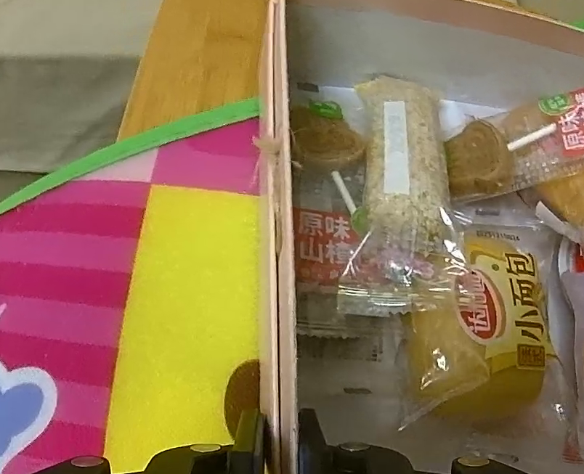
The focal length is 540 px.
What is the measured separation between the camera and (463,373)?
167mm

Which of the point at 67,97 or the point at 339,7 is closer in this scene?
the point at 339,7

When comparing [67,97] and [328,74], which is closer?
[328,74]

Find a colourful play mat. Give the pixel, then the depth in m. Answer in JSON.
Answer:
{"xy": [193, 256], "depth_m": 0.212}

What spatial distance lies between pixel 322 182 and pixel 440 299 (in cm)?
6.2

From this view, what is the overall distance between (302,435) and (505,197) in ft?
0.485

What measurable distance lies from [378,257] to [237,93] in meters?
0.116

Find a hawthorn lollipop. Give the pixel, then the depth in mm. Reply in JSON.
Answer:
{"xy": [534, 144], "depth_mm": 207}

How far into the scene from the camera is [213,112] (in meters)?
0.242

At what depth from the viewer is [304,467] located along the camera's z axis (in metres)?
0.102

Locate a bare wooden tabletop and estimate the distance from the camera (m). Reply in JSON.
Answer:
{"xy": [200, 24], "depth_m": 0.266}

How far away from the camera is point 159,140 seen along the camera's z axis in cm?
23.0

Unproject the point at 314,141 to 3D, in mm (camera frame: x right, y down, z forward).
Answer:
(9, -37, 207)

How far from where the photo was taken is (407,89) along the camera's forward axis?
8.31 inches

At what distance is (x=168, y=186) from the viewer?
22.2 cm

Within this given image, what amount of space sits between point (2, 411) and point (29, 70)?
9.95 inches

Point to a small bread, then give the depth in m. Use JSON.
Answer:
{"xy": [498, 343], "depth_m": 0.169}

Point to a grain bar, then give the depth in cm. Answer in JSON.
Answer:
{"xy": [400, 165], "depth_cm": 19.0}

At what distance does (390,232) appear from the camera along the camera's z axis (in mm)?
182

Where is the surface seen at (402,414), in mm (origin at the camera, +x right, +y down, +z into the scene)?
(38, 59, 172)

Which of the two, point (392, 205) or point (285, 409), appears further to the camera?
point (392, 205)

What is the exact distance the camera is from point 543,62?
0.218 metres

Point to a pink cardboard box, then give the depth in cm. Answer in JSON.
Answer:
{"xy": [282, 220], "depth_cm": 14.8}
